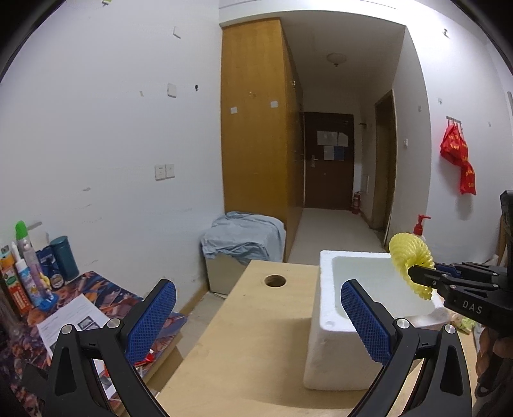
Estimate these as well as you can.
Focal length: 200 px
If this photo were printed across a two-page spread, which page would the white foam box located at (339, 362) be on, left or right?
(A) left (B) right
B
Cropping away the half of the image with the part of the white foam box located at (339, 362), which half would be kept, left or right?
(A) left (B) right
A
